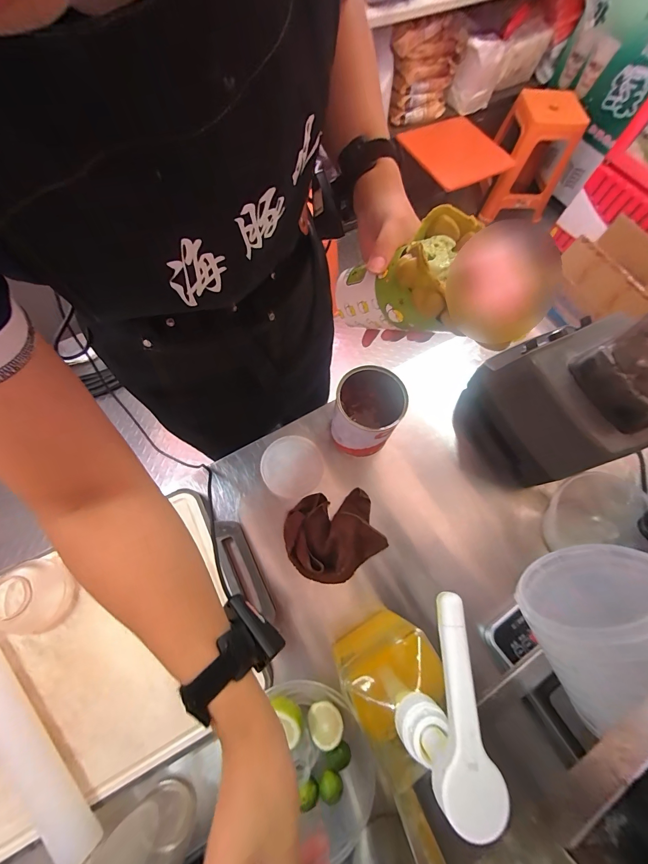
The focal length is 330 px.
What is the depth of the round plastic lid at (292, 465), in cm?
54.8
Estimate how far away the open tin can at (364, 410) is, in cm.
51.5
